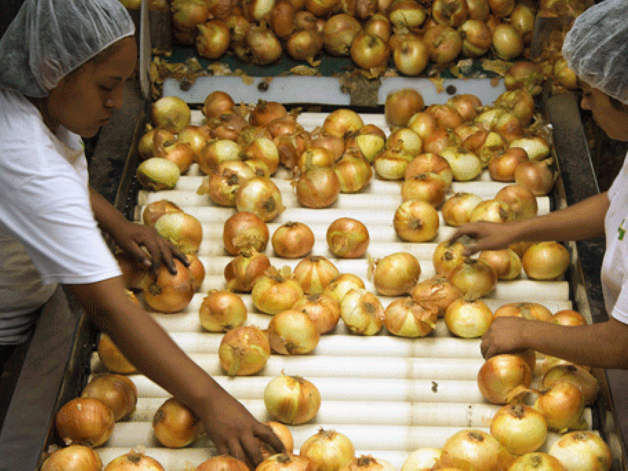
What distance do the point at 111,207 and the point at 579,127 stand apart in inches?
63.9

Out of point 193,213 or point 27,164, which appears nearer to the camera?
point 27,164

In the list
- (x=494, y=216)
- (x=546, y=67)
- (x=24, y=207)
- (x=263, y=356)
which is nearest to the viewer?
(x=24, y=207)

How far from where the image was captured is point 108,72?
178 centimetres

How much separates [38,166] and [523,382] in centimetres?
121

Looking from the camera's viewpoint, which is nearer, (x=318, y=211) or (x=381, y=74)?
(x=318, y=211)

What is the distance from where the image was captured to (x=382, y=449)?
6.47 ft

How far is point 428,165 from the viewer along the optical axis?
108 inches

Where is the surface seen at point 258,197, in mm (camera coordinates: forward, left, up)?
(2605, 171, 118)

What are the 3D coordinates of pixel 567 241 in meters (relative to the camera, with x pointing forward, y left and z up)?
(2.40, -0.74, -0.02)

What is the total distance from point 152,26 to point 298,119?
0.70 metres

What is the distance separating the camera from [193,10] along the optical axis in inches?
132

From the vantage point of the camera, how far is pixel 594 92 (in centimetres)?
172

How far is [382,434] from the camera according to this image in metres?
2.00

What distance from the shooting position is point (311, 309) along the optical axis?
2.24 m

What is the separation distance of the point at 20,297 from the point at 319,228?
92 centimetres

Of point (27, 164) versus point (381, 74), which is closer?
point (27, 164)

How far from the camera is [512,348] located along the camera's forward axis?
6.36 ft

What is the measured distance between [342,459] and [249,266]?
70 cm

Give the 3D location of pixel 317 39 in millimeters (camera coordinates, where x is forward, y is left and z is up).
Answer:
(3371, -14, 787)

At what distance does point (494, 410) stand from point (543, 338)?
253 millimetres

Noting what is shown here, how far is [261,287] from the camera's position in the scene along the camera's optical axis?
2.30m

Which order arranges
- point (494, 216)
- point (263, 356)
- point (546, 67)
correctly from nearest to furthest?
point (263, 356) → point (494, 216) → point (546, 67)
